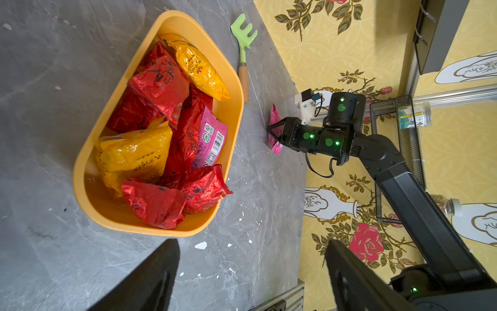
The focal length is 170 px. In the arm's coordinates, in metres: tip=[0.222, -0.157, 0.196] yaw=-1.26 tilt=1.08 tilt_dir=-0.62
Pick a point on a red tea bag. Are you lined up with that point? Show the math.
Red tea bag: pixel (161, 83)
Where the gripper would land, going straight down: (141, 215)
Gap right in the image ≈ 0.005 m
Gap up in the image ≈ 0.118 m
Image right, in the arm's axes = (cos(yaw), sin(yaw)) = (cos(-1.26), sin(-1.26)) = (0.306, -0.952)
Image up, in the arm's axes = (-sin(yaw), cos(yaw)) = (0.952, 0.306)
Move = gap right × image right + gap up × image up = 0.005 × (0.306, -0.952) + 0.118 × (0.952, 0.306) = (0.114, 0.031) m
Goal = tip + move = (0.222, -0.157) + (0.114, 0.031) = (0.336, -0.126) m
Length of the move = √(0.114² + 0.031²) = 0.118 m
Lined up (within 0.02 m)? 0.118 ≥ 0.02, so no
